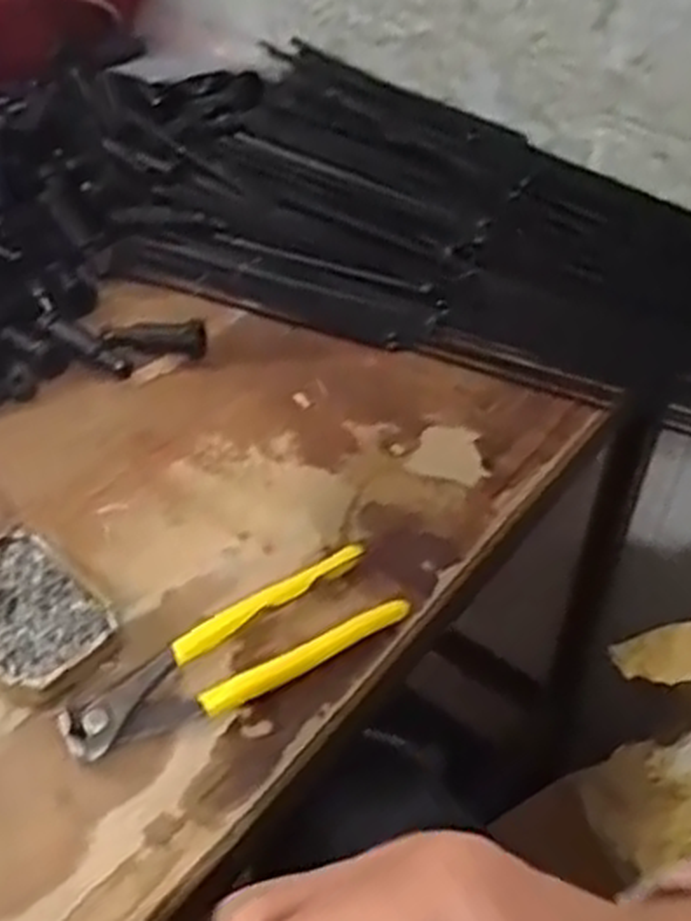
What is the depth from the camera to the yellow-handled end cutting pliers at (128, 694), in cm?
47.0
